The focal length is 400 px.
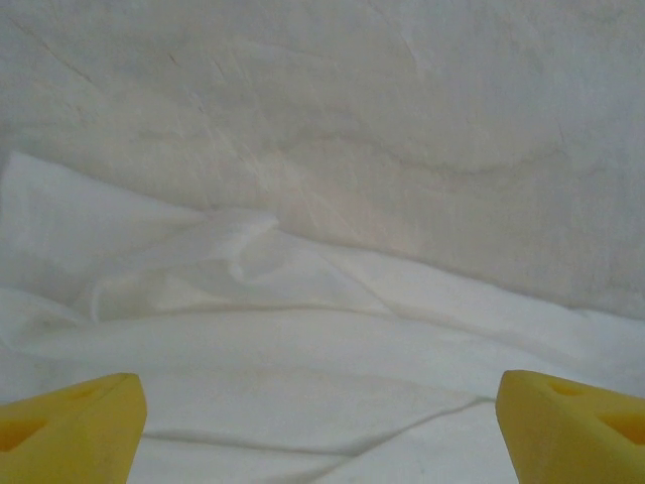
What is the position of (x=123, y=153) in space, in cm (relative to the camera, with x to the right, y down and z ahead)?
(-9.5, -4.4, 19.3)

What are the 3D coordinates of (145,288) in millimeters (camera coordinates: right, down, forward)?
(-87, 23, 201)

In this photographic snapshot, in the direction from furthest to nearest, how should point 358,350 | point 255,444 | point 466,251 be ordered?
1. point 466,251
2. point 358,350
3. point 255,444

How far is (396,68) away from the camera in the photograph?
25.7 cm

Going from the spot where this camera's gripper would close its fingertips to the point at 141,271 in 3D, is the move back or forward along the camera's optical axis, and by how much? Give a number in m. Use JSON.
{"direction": "forward", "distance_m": 0.107}

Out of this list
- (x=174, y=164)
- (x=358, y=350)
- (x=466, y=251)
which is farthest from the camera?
(x=466, y=251)

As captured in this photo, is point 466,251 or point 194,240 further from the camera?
point 466,251

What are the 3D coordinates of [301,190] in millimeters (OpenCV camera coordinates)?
(-9, -31, 234)

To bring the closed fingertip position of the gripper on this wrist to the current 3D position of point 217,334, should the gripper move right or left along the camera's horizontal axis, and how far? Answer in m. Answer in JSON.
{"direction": "left", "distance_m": 0.055}

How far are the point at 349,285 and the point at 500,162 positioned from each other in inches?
6.22

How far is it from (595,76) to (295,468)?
0.399 metres

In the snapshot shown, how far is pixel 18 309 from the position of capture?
7.04 inches

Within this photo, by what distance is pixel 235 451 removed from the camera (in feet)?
0.739

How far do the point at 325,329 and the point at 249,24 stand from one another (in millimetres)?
180

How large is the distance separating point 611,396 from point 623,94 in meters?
0.405

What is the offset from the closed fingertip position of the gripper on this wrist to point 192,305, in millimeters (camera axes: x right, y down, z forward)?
(-67, -2, 119)

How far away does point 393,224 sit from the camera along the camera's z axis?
26.3 cm

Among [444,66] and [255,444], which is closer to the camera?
[255,444]

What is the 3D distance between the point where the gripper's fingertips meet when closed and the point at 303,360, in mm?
153

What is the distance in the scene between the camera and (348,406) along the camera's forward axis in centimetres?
25.6

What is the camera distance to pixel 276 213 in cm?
22.8

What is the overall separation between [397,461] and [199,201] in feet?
0.726

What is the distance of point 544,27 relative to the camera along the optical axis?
314mm

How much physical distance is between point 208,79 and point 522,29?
25.0 cm

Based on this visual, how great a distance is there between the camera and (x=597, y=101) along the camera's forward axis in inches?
13.73

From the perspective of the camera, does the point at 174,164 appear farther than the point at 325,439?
No

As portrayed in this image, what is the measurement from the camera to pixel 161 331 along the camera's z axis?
20.5 cm
